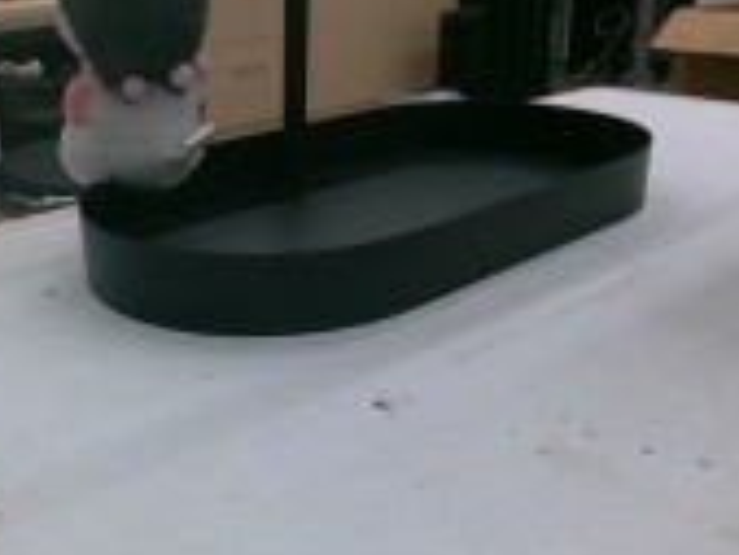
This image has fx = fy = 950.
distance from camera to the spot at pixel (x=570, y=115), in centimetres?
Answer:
53.2
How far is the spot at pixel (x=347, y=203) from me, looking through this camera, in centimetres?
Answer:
46.8
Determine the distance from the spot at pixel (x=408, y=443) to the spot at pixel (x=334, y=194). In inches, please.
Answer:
9.6
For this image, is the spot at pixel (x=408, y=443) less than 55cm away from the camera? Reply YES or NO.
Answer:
YES
